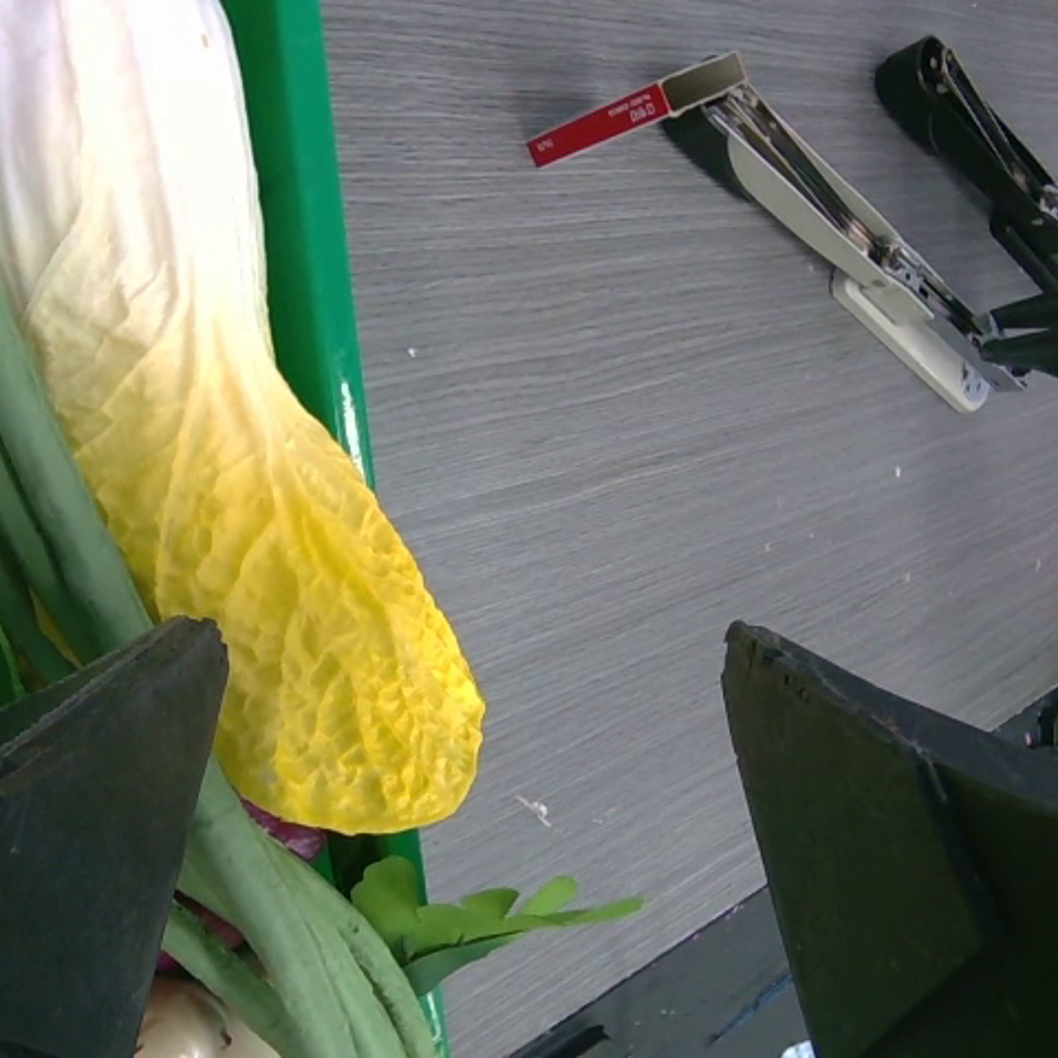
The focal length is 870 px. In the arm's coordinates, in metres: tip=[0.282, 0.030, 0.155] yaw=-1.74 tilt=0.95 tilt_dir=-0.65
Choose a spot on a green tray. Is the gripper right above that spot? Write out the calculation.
Green tray: at (278, 38)
Going straight down, the gripper lands at: (367, 608)
Offset right in the image ≈ -0.003 m
Offset up in the image ≈ 0.132 m
Image right, in the arm's axes = (cos(yaw), sin(yaw)) = (cos(-1.74), sin(-1.74)) = (-0.168, -0.986)
Image up, in the arm's axes = (-sin(yaw), cos(yaw)) = (0.986, -0.168)
Move = offset right × image right + offset up × image up = -0.003 × (-0.168, -0.986) + 0.132 × (0.986, -0.168) = (0.131, -0.019) m
New position = tip + move = (0.282, 0.030) + (0.131, -0.019) = (0.413, 0.011) m
Length of the move = √(0.131² + (-0.019)²) = 0.132 m
Lined up (within 0.02 m)? 0.132 ≥ 0.02, so no
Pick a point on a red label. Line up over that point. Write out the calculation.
Red label: at (642, 109)
Going straight down, the gripper lands at: (367, 608)
Offset right in the image ≈ 0.117 m
Offset up in the image ≈ 0.143 m
Image right, in the arm's axes = (cos(yaw), sin(yaw)) = (cos(-1.74), sin(-1.74)) = (-0.168, -0.986)
Image up, in the arm's axes = (-sin(yaw), cos(yaw)) = (0.986, -0.168)
Move = offset right × image right + offset up × image up = 0.117 × (-0.168, -0.986) + 0.143 × (0.986, -0.168) = (0.121, -0.139) m
New position = tip + move = (0.282, 0.030) + (0.121, -0.139) = (0.403, -0.109) m
Length of the move = √(0.121² + (-0.139)²) = 0.184 m
Lined up already (within 0.02 m)? 0.184 ≥ 0.02, so no
